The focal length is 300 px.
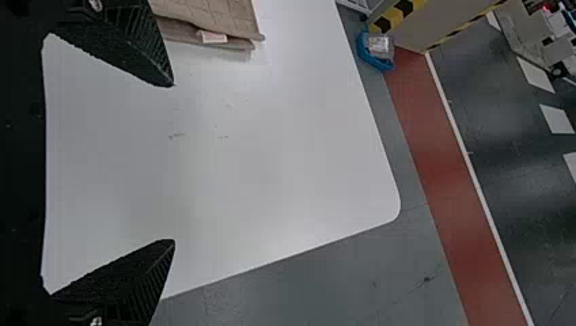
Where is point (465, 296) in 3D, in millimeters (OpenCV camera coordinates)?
(1122, 878, 1898)

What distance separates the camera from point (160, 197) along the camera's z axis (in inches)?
10.17

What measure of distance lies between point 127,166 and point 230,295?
960 mm

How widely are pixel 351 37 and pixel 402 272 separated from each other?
62.33 inches

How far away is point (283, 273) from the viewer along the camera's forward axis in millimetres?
1222

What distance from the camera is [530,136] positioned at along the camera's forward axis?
13.575ft

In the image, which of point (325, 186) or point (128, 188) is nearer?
point (128, 188)

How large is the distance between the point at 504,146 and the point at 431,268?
7.764 ft

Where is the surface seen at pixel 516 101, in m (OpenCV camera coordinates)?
(3.337, -0.900, 4.343)

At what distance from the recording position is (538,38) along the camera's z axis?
212.85 inches

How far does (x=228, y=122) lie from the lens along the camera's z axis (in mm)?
323

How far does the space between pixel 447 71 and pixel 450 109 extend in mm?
549

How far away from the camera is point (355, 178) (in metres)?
0.412

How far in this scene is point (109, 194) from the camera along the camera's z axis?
0.775ft

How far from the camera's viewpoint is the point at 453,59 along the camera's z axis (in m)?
3.273

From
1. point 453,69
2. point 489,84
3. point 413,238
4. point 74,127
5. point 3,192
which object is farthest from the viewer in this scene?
point 489,84

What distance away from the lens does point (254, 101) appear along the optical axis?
1.160 feet

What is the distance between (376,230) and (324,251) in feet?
1.331

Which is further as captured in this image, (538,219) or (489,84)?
(489,84)

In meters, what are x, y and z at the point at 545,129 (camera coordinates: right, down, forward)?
(4.143, -0.524, 4.786)

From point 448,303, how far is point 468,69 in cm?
280.1

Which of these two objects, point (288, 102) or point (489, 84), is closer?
point (288, 102)

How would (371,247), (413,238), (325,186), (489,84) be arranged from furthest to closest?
(489,84)
(413,238)
(371,247)
(325,186)
